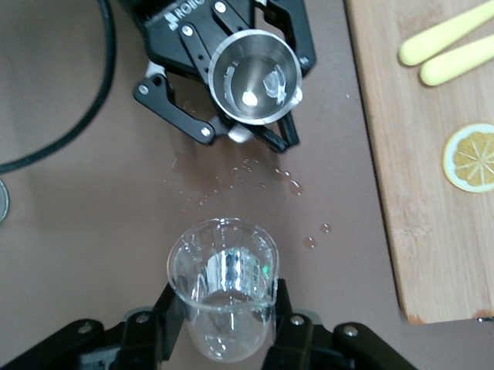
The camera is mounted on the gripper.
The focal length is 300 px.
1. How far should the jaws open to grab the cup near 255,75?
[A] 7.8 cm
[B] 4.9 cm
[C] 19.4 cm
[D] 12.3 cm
B
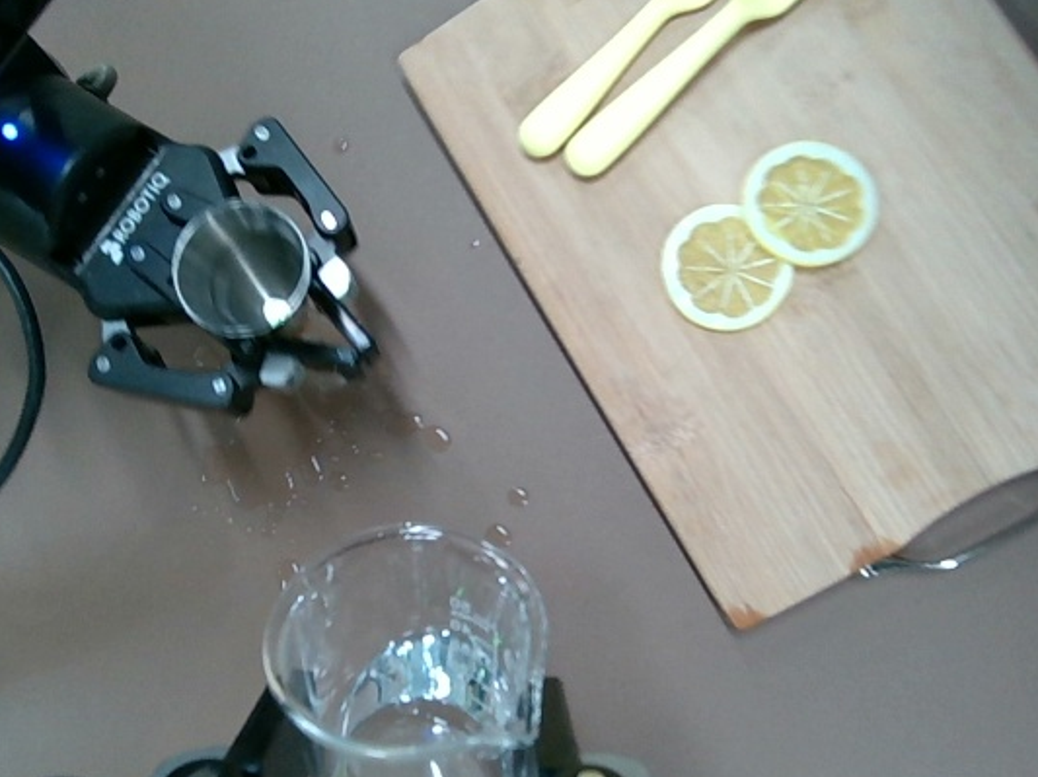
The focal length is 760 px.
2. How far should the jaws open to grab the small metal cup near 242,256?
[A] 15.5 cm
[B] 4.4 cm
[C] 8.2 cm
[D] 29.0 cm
B
